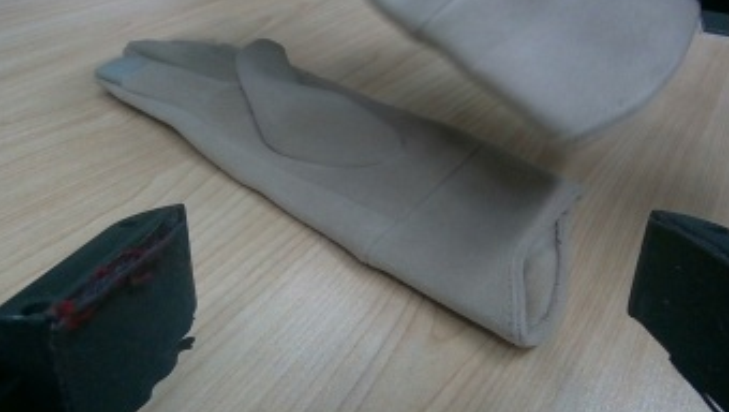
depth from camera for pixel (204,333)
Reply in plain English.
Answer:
Somewhere near 141mm.
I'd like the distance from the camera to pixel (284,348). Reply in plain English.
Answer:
Somewhere near 138mm.
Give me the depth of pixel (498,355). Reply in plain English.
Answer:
Depth: 138mm.
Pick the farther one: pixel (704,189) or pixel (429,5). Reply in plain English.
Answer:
Pixel (704,189) is farther.
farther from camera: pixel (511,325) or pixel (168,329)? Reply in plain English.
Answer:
That's pixel (511,325).
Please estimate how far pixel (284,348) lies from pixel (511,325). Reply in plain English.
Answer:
That's roughly 68mm.
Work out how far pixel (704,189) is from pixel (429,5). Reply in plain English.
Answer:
My estimate is 152mm.
